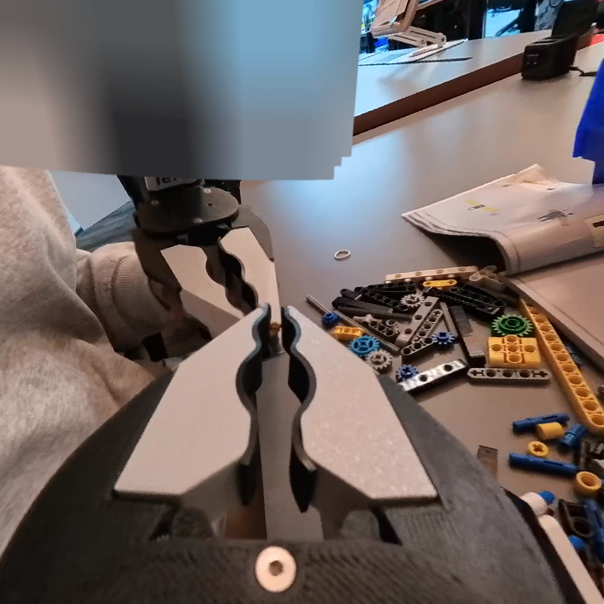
Estimate the camera's range to the surface at (x=546, y=170). Write numbers in words.
Thirty-nine centimetres.

Estimate the camera's range to the surface at (x=340, y=363). Write numbers in words.
Ten centimetres.

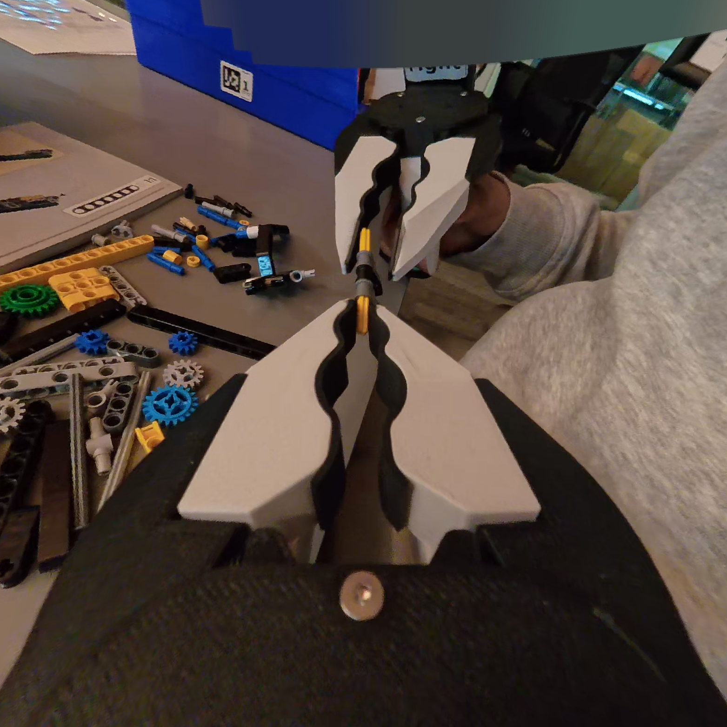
Estimate the camera's range to the surface at (x=142, y=284). Write numbers in words.
Twenty-two centimetres.

Estimate the camera's range to the surface at (x=630, y=130). Write numbers in words.
Three hundred forty-four centimetres.

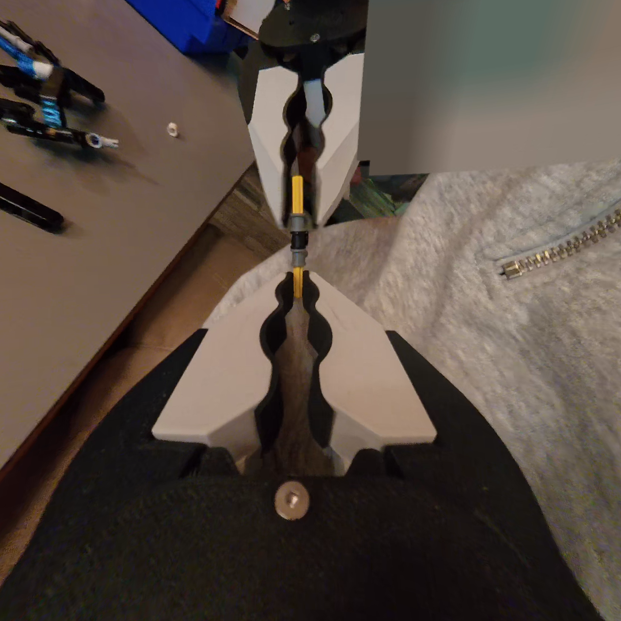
Estimate the camera's range to the surface at (x=190, y=480). Write numbers in words.
Five centimetres.

Estimate the camera's range to the surface at (x=361, y=409). Write numbers in words.
Seven centimetres.

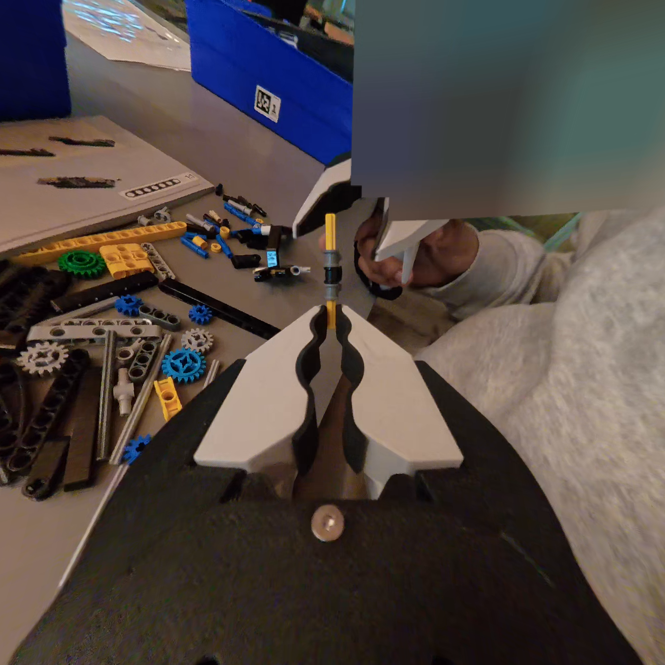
Estimate the camera's range to the surface at (x=467, y=262). Write numbers in words.
Twenty-five centimetres.

Estimate the camera's range to the surface at (x=663, y=438). Write numbers in words.
Twelve centimetres.

